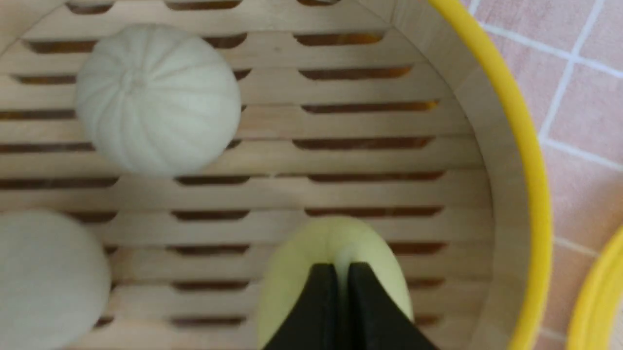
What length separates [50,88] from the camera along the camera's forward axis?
0.170 metres

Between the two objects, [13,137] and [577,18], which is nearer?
[13,137]

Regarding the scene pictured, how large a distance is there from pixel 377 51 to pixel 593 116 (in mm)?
100

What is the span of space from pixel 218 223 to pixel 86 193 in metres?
0.052

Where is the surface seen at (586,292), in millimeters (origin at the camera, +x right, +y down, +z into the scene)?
(101, 42, 168)

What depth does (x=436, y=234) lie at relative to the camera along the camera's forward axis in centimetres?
16.2

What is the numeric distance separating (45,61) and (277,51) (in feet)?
0.290

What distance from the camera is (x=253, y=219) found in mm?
168

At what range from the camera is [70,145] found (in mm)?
172

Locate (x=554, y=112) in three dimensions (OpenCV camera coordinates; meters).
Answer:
(0.100, -0.030, 0.190)

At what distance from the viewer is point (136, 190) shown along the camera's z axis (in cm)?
17.1

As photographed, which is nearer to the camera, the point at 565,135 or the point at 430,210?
the point at 430,210

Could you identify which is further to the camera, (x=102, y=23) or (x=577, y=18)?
(x=577, y=18)

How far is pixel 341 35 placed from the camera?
0.170 meters

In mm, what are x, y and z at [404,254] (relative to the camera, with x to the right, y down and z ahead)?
(31, 27, 163)

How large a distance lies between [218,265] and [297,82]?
7.6 cm

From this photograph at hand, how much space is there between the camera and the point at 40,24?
0.551ft

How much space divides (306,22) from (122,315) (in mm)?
131

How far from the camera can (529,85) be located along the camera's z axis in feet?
0.639

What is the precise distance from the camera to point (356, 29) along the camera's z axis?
0.547 feet

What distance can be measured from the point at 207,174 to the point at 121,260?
4.6cm
